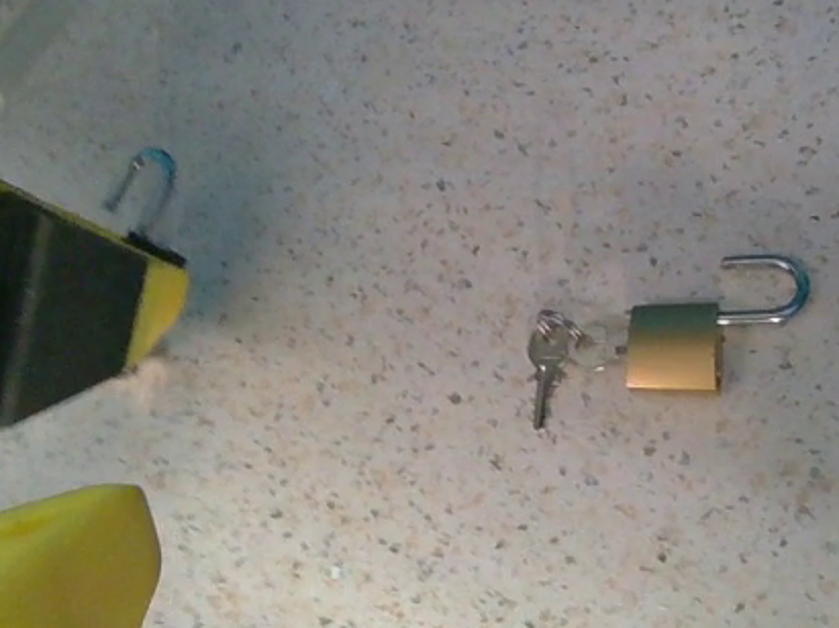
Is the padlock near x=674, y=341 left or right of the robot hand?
Right.
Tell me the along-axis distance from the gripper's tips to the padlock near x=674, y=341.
11.0 cm.
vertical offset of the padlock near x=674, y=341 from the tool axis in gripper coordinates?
Down: 5.0 cm.
